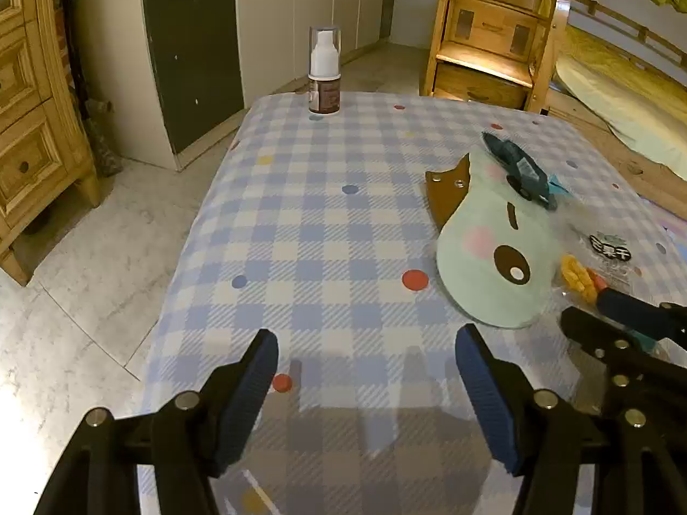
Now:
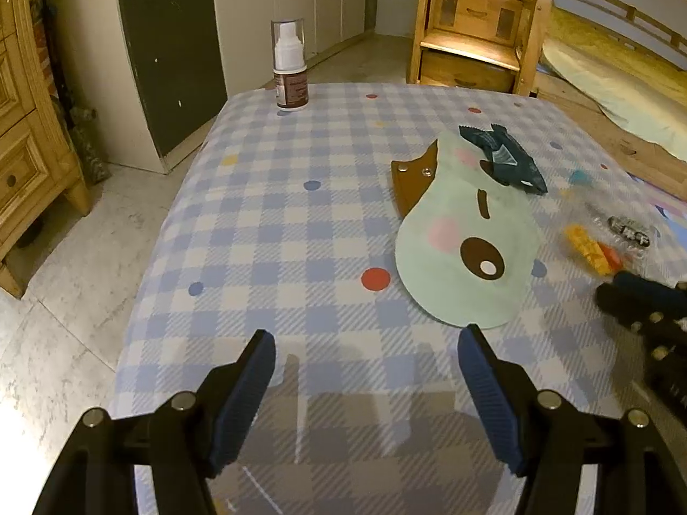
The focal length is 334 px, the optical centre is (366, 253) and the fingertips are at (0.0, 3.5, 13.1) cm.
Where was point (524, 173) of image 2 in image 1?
[543, 188]
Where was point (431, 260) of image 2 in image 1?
[469, 265]
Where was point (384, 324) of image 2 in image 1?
[423, 321]
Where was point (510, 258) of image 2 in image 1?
[535, 265]
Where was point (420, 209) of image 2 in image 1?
[458, 218]
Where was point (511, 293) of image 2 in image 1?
[536, 297]
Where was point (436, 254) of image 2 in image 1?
[472, 259]
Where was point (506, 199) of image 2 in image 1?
[531, 212]
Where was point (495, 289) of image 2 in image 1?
[522, 293]
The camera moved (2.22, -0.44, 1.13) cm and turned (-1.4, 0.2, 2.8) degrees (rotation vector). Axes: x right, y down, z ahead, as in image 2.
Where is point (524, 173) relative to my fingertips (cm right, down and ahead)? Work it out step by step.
In image 1: (543, 188)
Lens distortion: too large to triangulate
Estimated depth ≈ 22.3 cm
Right of the camera ≈ 11.7 cm
Down from the camera ≈ -6.0 cm
Offset = (right, down, depth) - fingertips = (11.7, -6.0, 22.3) - (0.0, 3.5, 13.1) = (11.7, -9.5, 9.2) cm
Would the fingertips close on that exact spot? no
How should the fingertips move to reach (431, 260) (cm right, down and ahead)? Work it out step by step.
In image 1: (469, 265)
Lens distortion: small
Without the rotation = (469, 265) rotated by (1.4, -0.2, -2.8) degrees = (468, 252)
Parallax in x = 468 - 431 = 37 px
Pixels from centre = 468 - 366 = 102 px
Depth = (focal length * move right - pixels from centre * move ahead) / parallax = (334 * 2.22 - 102 * 1.13) / 37 = (741.48 - 115.26) / 37 = 626.22 / 37 = 16.9 cm
Right of the camera = (x - centre x) * depth / focal length = (431 - 366) * 16.9 / 334 = 3.3 cm
Down from the camera = (y - centre y) * depth / focal length = (260 - 253) * 16.9 / 334 = 0.4 cm
Offset = (right, down, depth) - fingertips = (3.3, 0.4, 16.9) - (0.0, 3.5, 13.1) = (3.3, -3.1, 3.8) cm
Would the fingertips close on that exact spot? no
